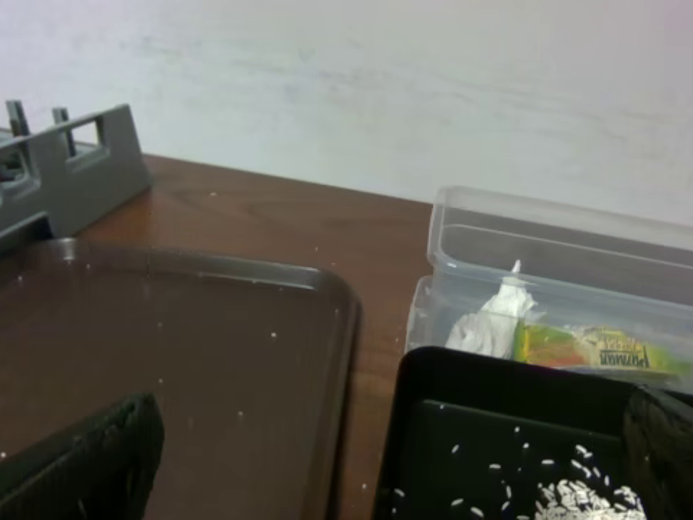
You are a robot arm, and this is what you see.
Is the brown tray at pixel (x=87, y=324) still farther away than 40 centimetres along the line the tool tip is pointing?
No.
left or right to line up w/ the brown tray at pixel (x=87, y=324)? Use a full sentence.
The side of the gripper that the brown tray at pixel (x=87, y=324) is on is the left.
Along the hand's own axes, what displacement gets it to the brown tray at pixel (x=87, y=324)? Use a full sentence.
Measured from the fingertips in the gripper's own frame, the brown tray at pixel (x=87, y=324) lies 22.0 centimetres left, 11.7 centimetres down and 22.0 centimetres forward.
